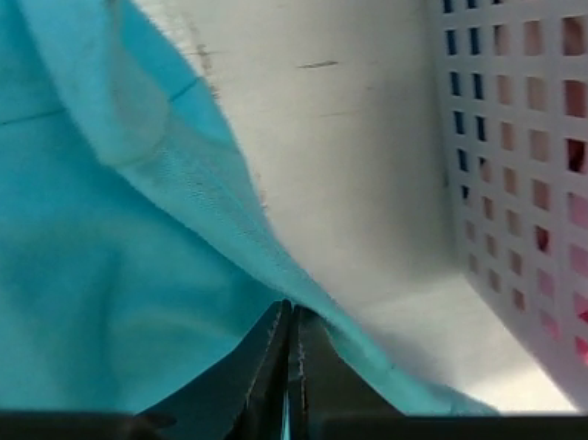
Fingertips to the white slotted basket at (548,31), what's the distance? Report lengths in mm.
87
